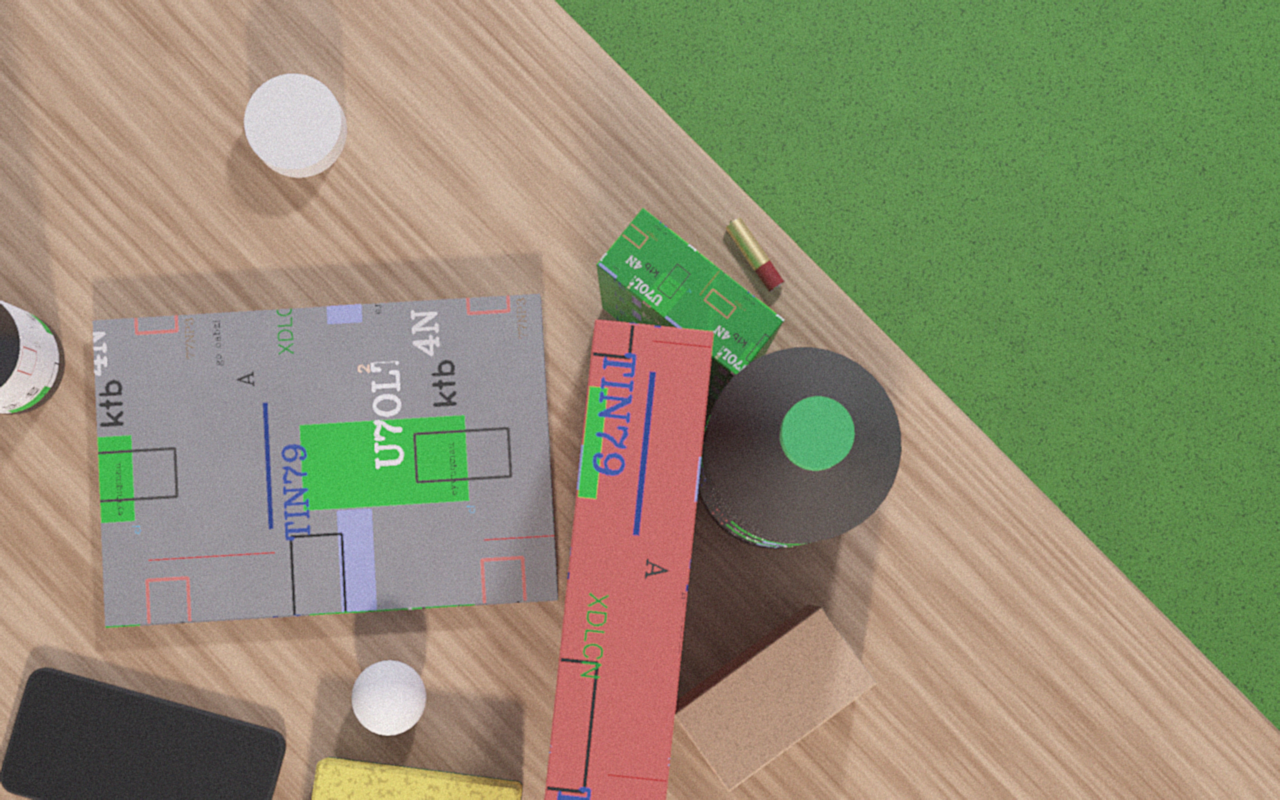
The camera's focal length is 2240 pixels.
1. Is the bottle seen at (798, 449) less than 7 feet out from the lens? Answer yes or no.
yes
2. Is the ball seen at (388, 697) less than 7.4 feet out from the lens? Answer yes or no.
yes
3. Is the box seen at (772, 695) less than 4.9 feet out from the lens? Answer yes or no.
yes
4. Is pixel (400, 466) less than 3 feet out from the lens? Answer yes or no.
no
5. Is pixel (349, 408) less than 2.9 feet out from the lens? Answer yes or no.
no
